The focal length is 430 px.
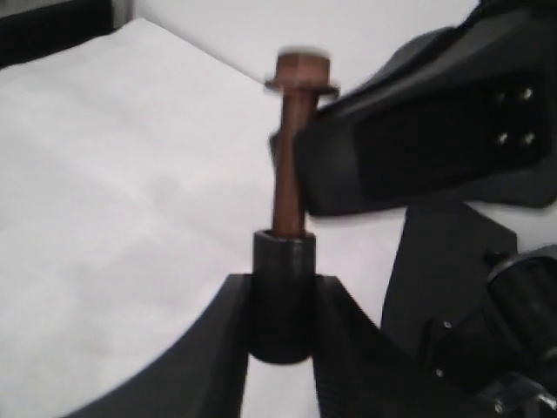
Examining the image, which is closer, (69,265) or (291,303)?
(291,303)

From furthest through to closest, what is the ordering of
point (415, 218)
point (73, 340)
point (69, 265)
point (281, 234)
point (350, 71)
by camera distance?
point (350, 71) > point (415, 218) > point (69, 265) > point (73, 340) > point (281, 234)

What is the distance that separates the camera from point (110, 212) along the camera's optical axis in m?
0.478

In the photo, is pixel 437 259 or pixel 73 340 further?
pixel 437 259

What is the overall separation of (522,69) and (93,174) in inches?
19.54

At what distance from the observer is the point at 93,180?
0.501m

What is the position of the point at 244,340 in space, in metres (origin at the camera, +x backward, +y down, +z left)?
(-0.102, 0.036, 0.008)

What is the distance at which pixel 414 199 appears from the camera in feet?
0.319

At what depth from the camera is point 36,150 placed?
0.507 metres

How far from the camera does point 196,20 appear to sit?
0.785m

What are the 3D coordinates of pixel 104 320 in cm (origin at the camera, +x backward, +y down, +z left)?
(-39.4, 11.8, 15.9)

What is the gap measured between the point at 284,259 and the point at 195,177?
46.3 centimetres

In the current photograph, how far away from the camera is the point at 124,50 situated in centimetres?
70.4

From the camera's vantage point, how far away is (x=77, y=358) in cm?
36.6

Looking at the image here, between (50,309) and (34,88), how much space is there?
33.1 centimetres

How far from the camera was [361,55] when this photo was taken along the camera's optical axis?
685 millimetres

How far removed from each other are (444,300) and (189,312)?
0.315 m

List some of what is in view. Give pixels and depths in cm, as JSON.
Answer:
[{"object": "black sleeve", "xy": [281, 286], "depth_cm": 10.7}, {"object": "copper-coloured bolt", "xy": [290, 173], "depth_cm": 10.9}]
